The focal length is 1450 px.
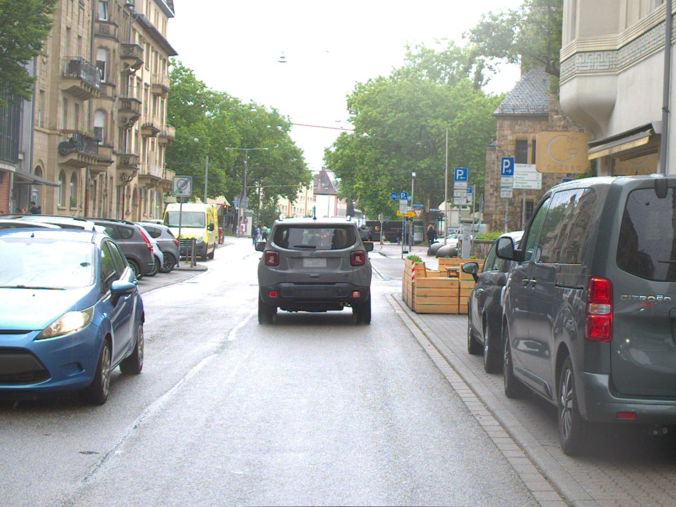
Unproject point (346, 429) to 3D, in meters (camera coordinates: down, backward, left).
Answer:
(1.31, -10.87, -0.06)

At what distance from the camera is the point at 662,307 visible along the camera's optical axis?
8.96 meters

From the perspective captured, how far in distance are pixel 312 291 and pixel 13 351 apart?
10543 millimetres

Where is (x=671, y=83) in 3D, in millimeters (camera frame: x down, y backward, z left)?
(-2961, -25294, -5831)

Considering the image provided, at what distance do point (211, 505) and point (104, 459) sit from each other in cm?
167

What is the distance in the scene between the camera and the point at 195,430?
35.2 feet

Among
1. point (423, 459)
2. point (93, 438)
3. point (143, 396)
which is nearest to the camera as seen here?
point (423, 459)

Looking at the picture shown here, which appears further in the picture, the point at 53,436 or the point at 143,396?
the point at 143,396

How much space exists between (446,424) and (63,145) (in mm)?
63067

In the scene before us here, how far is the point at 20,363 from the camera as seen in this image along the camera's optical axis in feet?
37.5

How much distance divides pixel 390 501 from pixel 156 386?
5665 millimetres

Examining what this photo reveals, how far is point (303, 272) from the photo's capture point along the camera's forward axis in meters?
21.9

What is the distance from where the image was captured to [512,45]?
149 feet

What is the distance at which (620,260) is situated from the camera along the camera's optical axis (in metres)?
8.94

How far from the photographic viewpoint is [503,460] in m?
9.55

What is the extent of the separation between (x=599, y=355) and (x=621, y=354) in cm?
13

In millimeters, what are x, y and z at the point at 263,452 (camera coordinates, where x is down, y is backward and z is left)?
(1330, -9754, 506)

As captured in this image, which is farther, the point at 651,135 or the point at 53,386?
the point at 651,135

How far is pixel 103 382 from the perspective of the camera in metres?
11.9

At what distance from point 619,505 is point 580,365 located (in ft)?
5.77

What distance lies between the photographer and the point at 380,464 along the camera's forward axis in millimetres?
9388

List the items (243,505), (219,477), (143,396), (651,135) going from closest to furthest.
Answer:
1. (243,505)
2. (219,477)
3. (143,396)
4. (651,135)

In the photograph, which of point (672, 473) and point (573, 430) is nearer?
point (672, 473)
